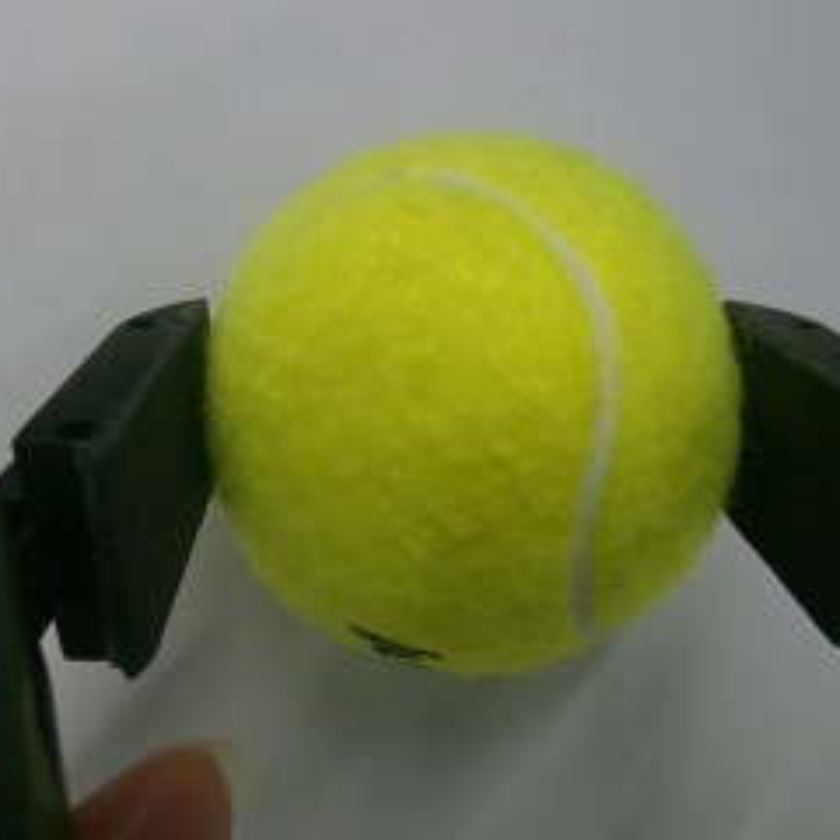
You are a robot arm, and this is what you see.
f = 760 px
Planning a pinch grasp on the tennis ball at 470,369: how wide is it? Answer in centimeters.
It measures about 6.4cm.

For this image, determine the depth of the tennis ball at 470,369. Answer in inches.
It's roughly 3.0in from the lens.

